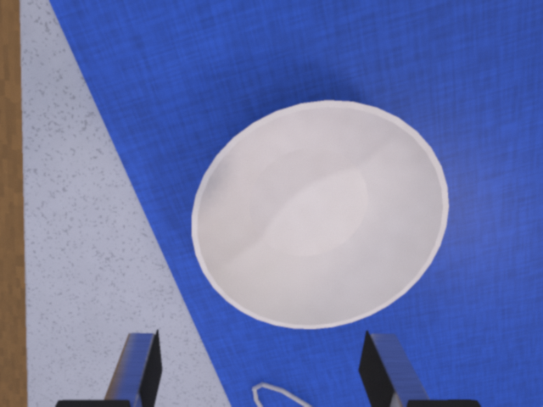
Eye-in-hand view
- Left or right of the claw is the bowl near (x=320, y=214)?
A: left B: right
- B: right
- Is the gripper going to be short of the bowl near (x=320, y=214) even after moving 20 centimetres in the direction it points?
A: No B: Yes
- A: No
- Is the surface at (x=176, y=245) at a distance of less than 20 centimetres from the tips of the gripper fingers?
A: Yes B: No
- A: Yes
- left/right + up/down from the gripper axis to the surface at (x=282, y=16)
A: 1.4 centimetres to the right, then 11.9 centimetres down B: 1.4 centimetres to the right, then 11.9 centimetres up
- B: 1.4 centimetres to the right, then 11.9 centimetres up
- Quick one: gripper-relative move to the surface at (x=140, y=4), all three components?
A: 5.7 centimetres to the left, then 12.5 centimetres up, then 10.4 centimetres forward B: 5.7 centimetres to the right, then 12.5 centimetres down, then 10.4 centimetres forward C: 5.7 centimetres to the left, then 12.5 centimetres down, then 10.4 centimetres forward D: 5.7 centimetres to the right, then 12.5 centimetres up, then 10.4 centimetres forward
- A: 5.7 centimetres to the left, then 12.5 centimetres up, then 10.4 centimetres forward
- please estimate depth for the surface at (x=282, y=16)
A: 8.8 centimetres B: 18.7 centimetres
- B: 18.7 centimetres
